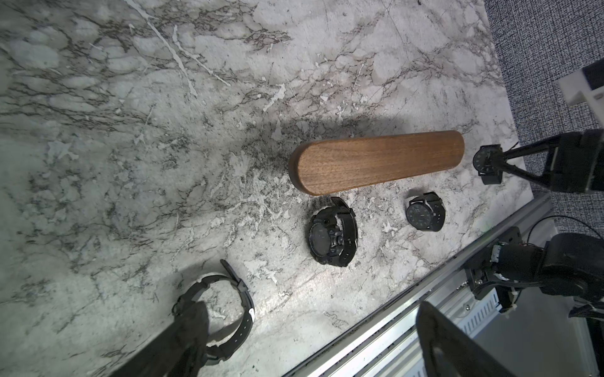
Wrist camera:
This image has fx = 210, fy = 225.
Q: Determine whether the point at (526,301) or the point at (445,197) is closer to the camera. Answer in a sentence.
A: The closer one is the point at (445,197).
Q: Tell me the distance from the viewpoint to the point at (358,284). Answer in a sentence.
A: The camera is 296 millimetres from the point at (358,284).
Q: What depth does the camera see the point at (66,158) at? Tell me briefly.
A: About 186 millimetres.
